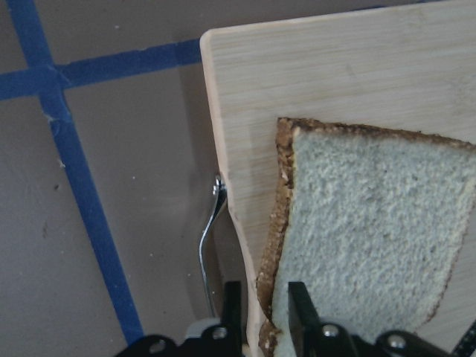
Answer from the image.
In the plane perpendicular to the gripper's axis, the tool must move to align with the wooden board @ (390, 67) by 58 mm to the right and 108 mm up.
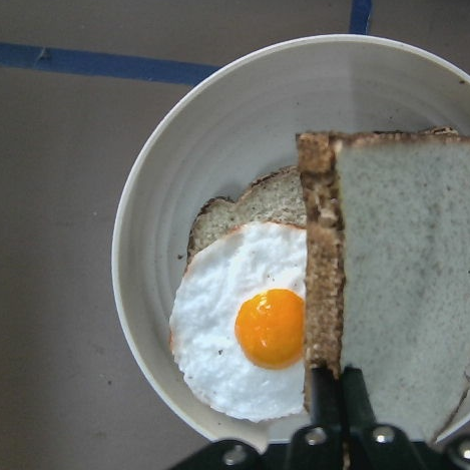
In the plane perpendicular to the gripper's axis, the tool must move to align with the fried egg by 40 mm to the left and 16 mm up.
